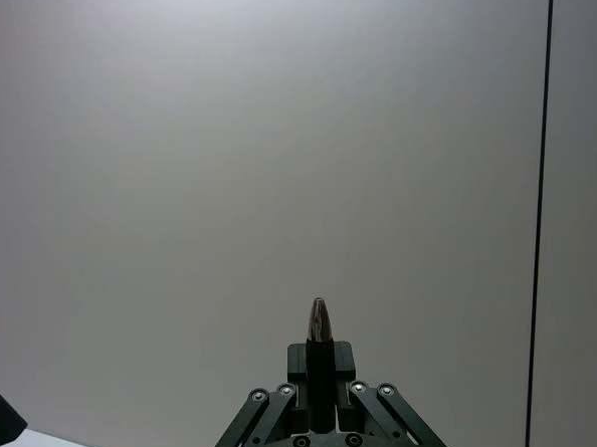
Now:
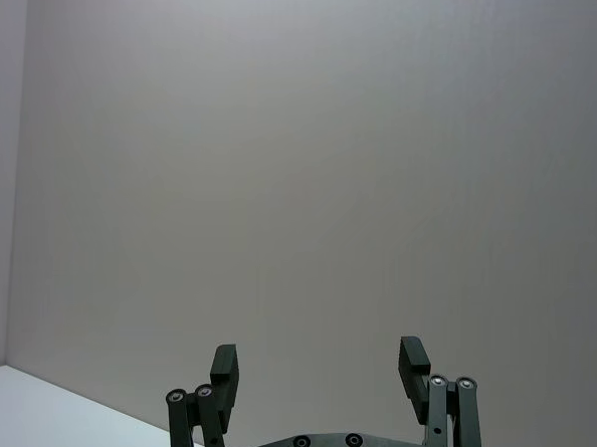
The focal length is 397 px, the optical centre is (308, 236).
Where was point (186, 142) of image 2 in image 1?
[132, 183]
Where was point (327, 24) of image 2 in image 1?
[255, 89]
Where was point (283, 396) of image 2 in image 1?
[220, 410]
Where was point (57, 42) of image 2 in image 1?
[6, 86]
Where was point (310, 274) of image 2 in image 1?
[242, 301]
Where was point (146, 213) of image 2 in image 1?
[93, 247]
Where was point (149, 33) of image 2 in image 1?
[98, 85]
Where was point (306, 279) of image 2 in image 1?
[239, 305]
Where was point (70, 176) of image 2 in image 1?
[17, 212]
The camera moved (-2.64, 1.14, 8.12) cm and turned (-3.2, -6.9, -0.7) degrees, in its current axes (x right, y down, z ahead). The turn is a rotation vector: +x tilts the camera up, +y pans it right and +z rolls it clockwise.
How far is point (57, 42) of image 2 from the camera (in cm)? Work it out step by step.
Same point in image 1: (6, 86)
Lens distortion: small
Without the rotation = (6, 86) rotated by (3.2, 6.9, 0.7) degrees = (72, 70)
Disparity in y = 70 - 42 = 28 px
Pixels from centre = 70 - 236 = -166 px
Depth = (focal length * move down - pixels from centre * move ahead) / disparity = (397 * 1.14 - (-166) * 8.12) / 28 = (452.58 - (-1347.92)) / 28 = 1800.5 / 28 = 64.3 cm
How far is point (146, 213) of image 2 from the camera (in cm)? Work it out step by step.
Same point in image 1: (93, 247)
Lens distortion: small
Without the rotation = (93, 247) rotated by (3.2, 6.9, 0.7) degrees = (151, 223)
Disparity in y = 223 - 213 = 10 px
Pixels from centre = 223 - 236 = -13 px
Depth = (focal length * move down - pixels from centre * move ahead) / disparity = (397 * 1.14 - (-13) * 8.12) / 10 = (452.58 - (-105.56)) / 10 = 558.14 / 10 = 55.8 cm
